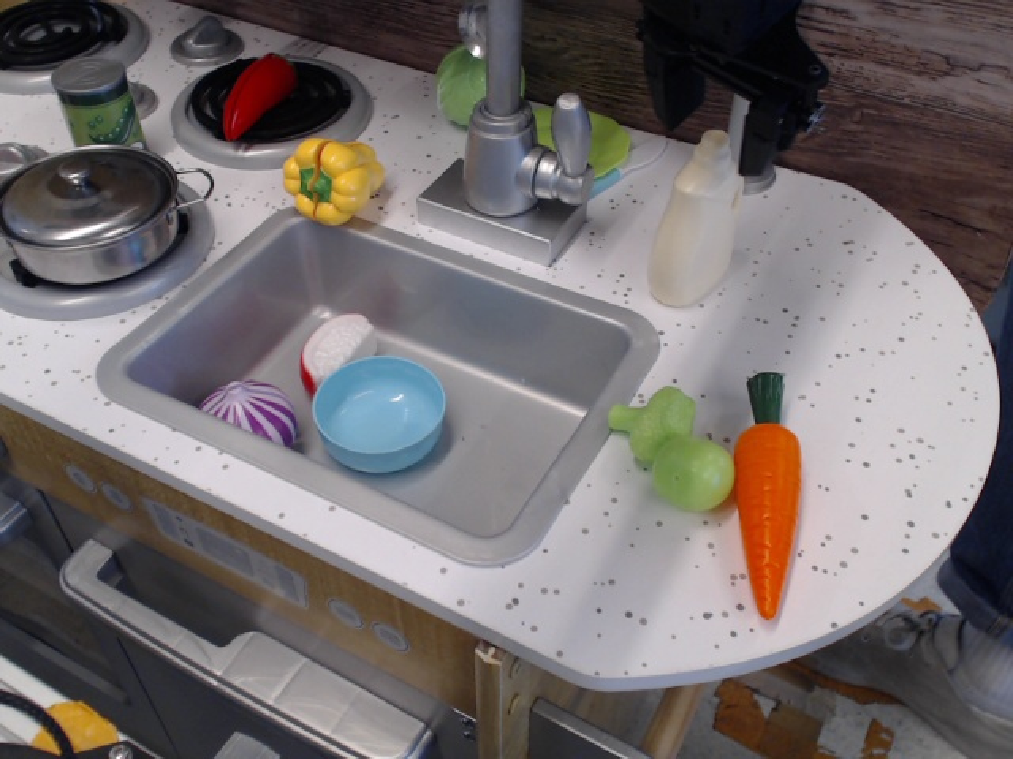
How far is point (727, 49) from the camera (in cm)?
41.2
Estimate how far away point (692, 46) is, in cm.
44.4
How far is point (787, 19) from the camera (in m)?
0.418
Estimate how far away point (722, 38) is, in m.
0.410
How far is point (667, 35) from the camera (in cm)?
44.4
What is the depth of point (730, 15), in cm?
39.6
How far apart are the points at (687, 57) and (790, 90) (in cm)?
5.7
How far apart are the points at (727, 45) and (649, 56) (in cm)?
5.1
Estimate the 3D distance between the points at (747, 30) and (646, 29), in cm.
6.5
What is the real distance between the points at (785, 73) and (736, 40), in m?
0.025
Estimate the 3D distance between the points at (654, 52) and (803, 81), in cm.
7.8
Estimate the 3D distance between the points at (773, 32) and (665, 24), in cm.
5.2
